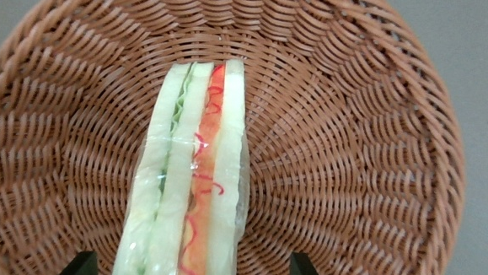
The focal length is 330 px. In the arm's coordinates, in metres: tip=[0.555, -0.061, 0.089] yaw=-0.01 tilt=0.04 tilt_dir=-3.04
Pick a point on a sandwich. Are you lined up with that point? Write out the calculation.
Sandwich: at (193, 217)
Going straight down, the gripper lands at: (196, 257)
Gap right in the picture ≈ 0.002 m
Gap up in the picture ≈ 0.028 m
Picture right, in the arm's axes = (cos(yaw), sin(yaw)) = (cos(-0.01), sin(-0.01)) = (1.000, -0.010)
Picture up, in the arm's axes = (-sin(yaw), cos(yaw)) = (0.010, 1.000)
Move = gap right × picture right + gap up × picture up = 0.002 × (1.000, -0.010) + 0.028 × (0.010, 1.000) = (0.002, 0.028) m
New position = tip + move = (0.555, -0.061) + (0.002, 0.028) = (0.557, -0.033) m
Length of the move = √(0.002² + 0.028²) = 0.028 m
Lined up (within 0.02 m)? 0.028 ≥ 0.02, so no
